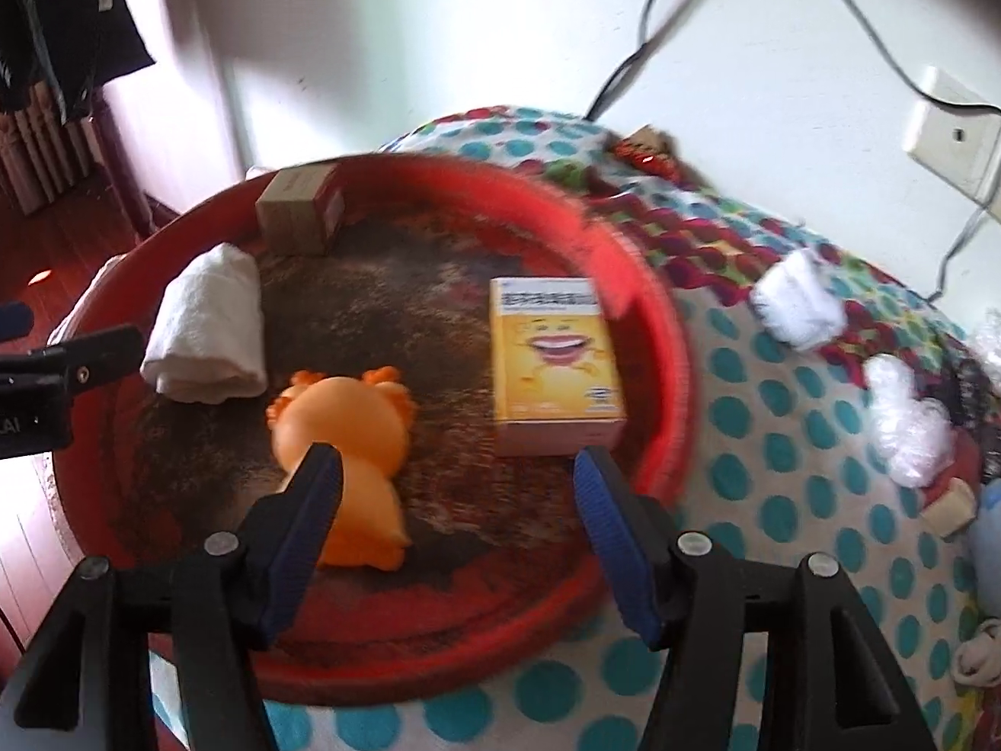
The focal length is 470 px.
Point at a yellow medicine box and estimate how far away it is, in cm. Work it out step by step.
Position in the image: (555, 368)
Opposite edges: (492, 368), (615, 362)
Size in the image = sqrt((615 - 492)^2 + (368 - 362)^2) = 123 px
Actual size: about 5.4 cm
Depth = focal length * actual size / size in the image = 470 * 5.4 / 123 = 20.6 cm
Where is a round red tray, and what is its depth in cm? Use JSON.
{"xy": [500, 571], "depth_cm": 16.3}
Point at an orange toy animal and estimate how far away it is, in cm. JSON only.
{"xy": [365, 419], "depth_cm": 16.7}
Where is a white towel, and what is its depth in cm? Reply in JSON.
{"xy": [204, 347], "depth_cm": 18.8}
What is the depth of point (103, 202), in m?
1.590
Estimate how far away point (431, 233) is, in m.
0.315
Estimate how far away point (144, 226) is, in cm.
91.0
